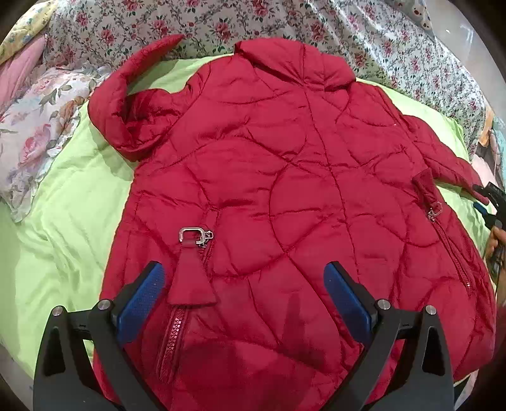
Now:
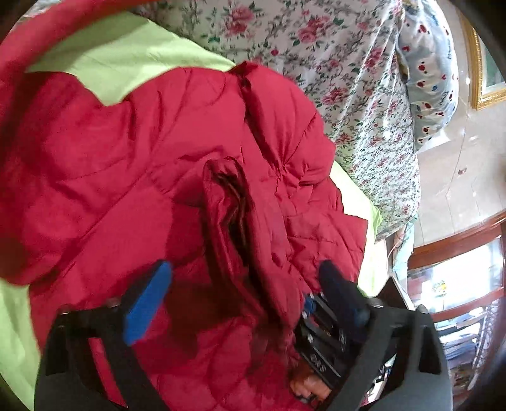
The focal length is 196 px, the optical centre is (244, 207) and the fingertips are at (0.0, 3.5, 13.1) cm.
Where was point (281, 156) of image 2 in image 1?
[296, 75]
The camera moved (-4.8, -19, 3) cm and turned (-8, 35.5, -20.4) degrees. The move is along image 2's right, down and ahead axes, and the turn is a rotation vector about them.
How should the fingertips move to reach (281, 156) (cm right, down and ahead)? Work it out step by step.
Same point in image 1: (296, 75)
Lens distortion: too large to triangulate
Estimated depth ≈ 24.2 cm
Right of the camera ≈ 4.8 cm
Down from the camera ≈ -6.5 cm
Offset = (right, down, depth) - fingertips = (4.8, -6.5, 24.2) - (0.0, 3.5, 13.1) = (4.8, -10.0, 11.1) cm
Between the fingers? no
